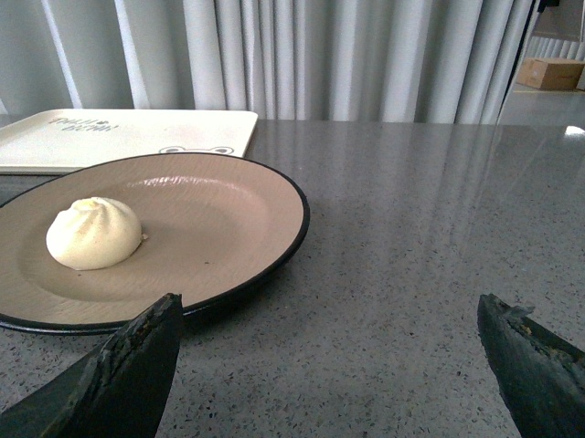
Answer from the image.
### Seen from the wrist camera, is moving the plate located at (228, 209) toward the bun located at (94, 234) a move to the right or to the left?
Left.

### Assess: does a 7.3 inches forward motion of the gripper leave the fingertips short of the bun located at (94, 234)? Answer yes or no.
No.

